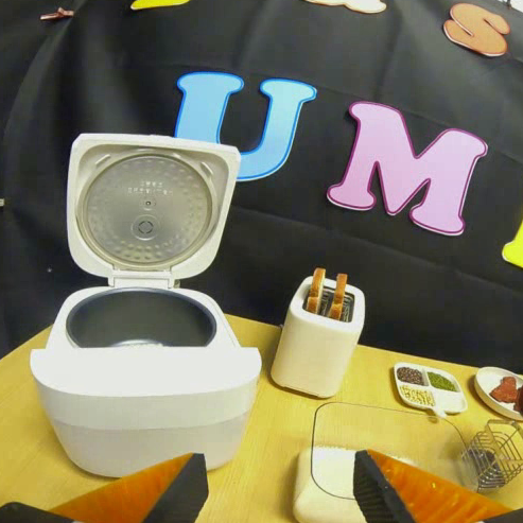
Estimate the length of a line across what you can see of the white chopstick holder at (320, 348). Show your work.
Actual size ~ 11.9 cm
Opposite edges: (283, 322), (355, 344)
Size in pixels = sqrt((355 - 283)**2 + (344 - 322)**2) = 75 px
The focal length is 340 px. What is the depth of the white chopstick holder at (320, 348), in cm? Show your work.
Depth = focal length * actual size / size in pixels = 340 * 11.9 / 75 = 53.9 cm
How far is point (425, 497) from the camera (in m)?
0.098
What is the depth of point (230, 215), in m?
0.759
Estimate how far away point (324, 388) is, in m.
0.550
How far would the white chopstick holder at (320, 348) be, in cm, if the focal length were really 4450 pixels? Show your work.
Depth = focal length * actual size / size in pixels = 4450 * 11.9 / 75 = 706.1 cm
